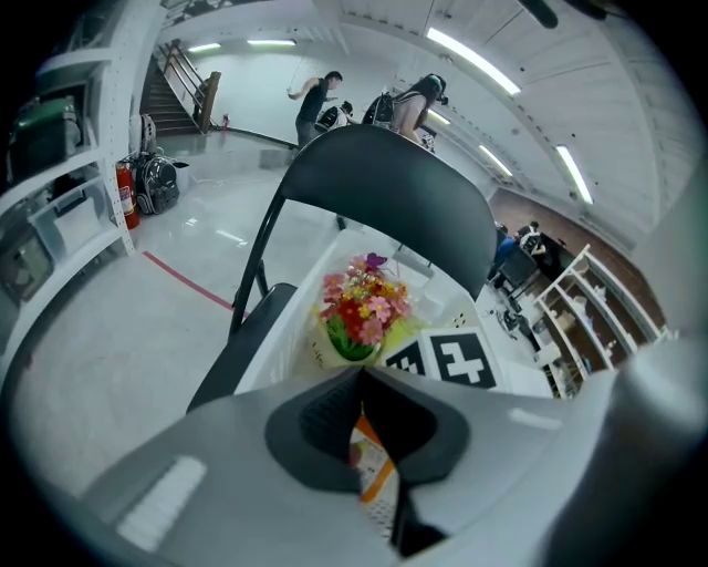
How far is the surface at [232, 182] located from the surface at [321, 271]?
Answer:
219.4 cm
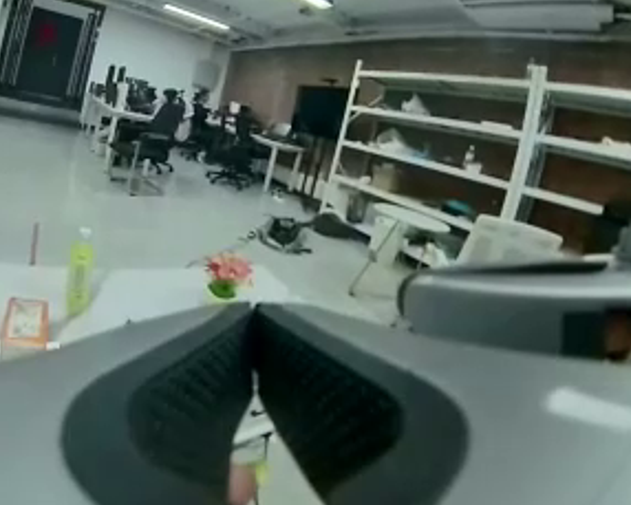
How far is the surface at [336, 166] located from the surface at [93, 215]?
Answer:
265.7 cm
